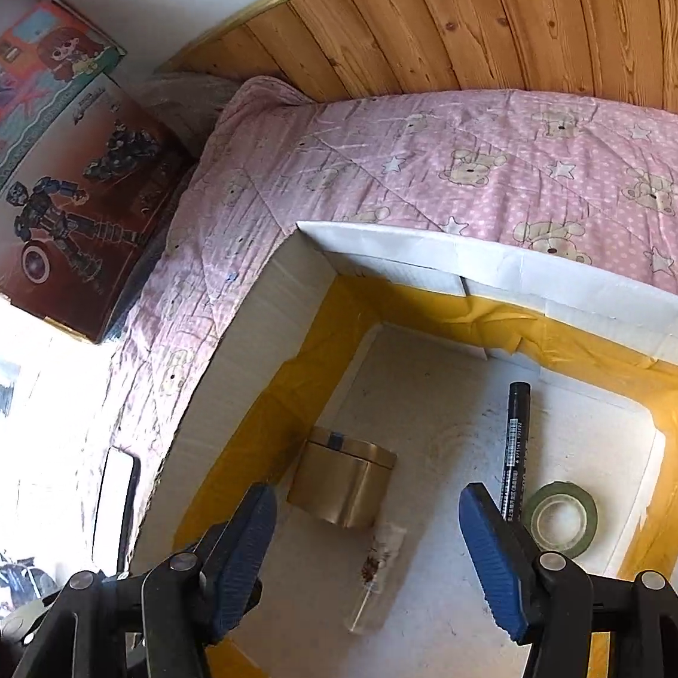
### If the green tape roll were knocked straight sideways toward the closer of the photo's left and right edges, which edge would it head for, left or right?
(a) left
(b) right
b

### To protect a centred gripper from the green tape roll, on which side should a bumper pad go, right or left?
(a) right
(b) left
a

